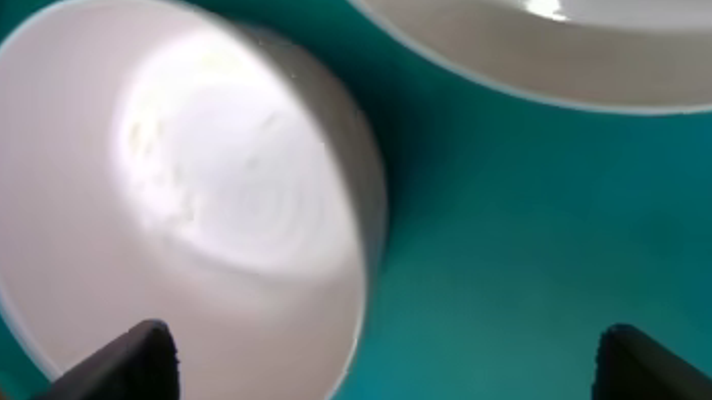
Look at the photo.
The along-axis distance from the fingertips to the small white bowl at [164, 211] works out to 12 centimeters.
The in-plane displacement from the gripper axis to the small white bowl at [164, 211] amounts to 7 centimeters to the left and 5 centimeters down.
